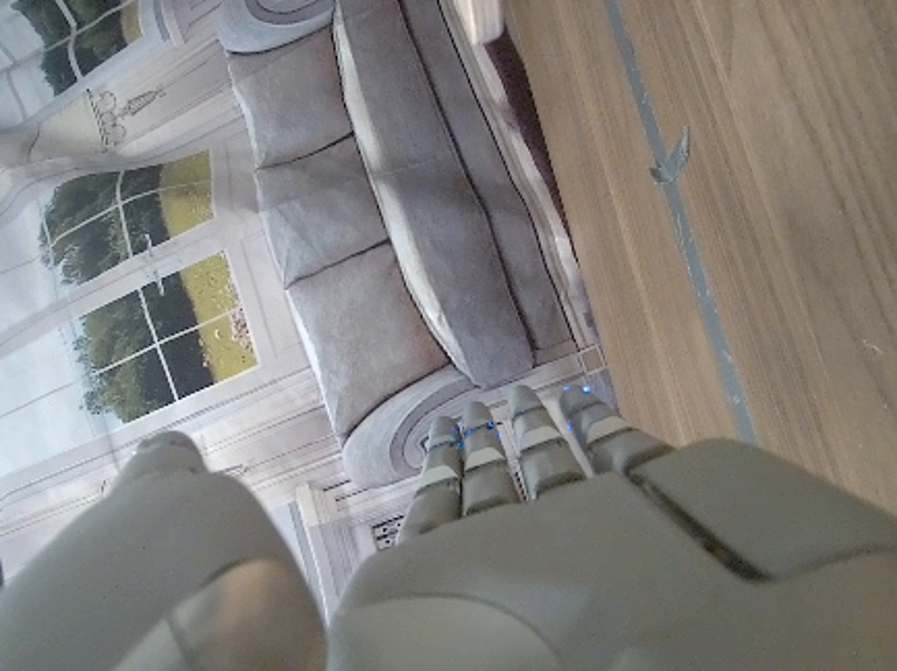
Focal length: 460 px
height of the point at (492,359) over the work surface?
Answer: 12.4 centimeters.
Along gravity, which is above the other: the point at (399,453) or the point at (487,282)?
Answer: The point at (399,453).
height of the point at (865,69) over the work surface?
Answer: 0.0 centimeters.
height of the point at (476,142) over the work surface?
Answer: 7.8 centimeters.
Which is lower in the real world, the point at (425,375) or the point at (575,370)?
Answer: The point at (575,370).
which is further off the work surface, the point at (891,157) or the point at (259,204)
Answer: The point at (259,204).
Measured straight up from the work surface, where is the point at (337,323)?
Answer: 29.7 centimeters.
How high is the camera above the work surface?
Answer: 12.9 centimeters.
